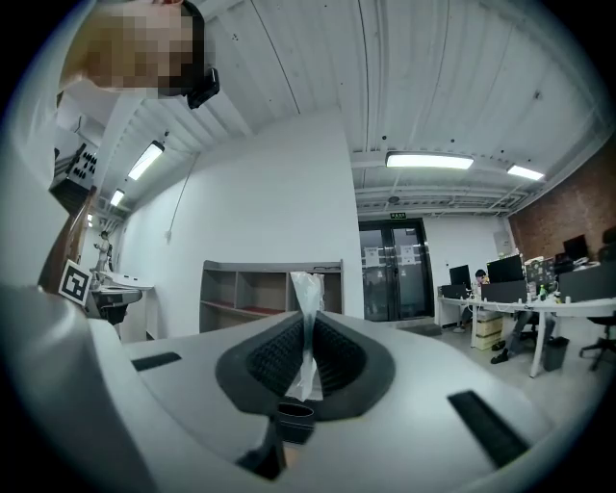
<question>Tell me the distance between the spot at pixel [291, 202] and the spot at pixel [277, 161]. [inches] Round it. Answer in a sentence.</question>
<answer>A straight line from the spot at pixel [291, 202] to the spot at pixel [277, 161] would be 18 in long.</answer>
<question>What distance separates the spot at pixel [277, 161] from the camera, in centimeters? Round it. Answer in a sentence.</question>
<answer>The z-distance from the camera to the spot at pixel [277, 161] is 110 cm.</answer>
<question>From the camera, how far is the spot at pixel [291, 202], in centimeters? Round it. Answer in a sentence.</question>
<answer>Along the camera's viewing axis, the spot at pixel [291, 202] is 94 cm out.</answer>
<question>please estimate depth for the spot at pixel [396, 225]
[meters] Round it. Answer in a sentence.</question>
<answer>The spot at pixel [396, 225] appears at a camera distance of 3.44 m.</answer>
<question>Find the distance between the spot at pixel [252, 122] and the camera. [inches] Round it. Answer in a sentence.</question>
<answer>The range from the camera to the spot at pixel [252, 122] is 52 in.</answer>
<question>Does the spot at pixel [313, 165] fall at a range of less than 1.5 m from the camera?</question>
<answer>yes</answer>
